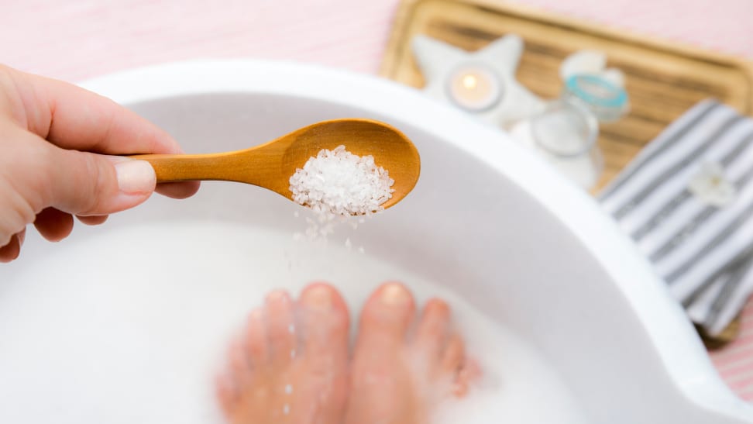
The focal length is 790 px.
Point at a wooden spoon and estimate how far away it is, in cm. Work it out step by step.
Position in the image: (296, 153)
Opposite edges: (135, 158), (414, 149)
Size in pixels = sqrt((414 - 135)**2 + (158 - 149)**2) = 279 px
Real size ~ 13.6 cm
Distance = focal length * real size / size in pixels = 790 * 13.6 / 279 = 38.5 cm
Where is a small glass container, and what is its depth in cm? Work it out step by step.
Position in the image: (565, 139)
Opposite edges: (539, 113), (599, 175)
Size in pixels = sqrt((599 - 539)**2 + (175 - 113)**2) = 86 px
Real size ~ 6.1 cm
Distance = focal length * real size / size in pixels = 790 * 6.1 / 86 = 56.0 cm
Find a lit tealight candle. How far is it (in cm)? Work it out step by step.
Position in the image: (474, 87)
Opposite edges: (448, 81), (499, 94)
Size in pixels = sqrt((499 - 448)**2 + (94 - 81)**2) = 53 px
Real size ~ 3.7 cm
Distance = focal length * real size / size in pixels = 790 * 3.7 / 53 = 55.2 cm
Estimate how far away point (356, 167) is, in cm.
39.5
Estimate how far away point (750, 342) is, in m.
0.53
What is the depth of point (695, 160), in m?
0.54
